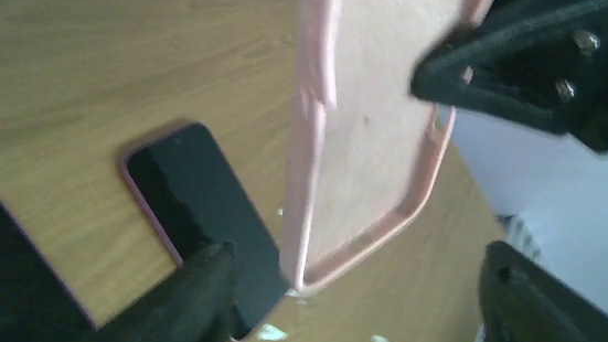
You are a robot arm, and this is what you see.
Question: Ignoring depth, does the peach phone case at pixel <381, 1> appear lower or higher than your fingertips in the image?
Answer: Higher

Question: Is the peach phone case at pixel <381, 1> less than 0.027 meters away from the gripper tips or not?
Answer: No

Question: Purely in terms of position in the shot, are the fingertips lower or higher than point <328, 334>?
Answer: Higher

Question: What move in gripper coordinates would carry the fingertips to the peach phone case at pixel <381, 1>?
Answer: Right: 0.007 meters, then up: 0.050 meters, then forward: 0.045 meters

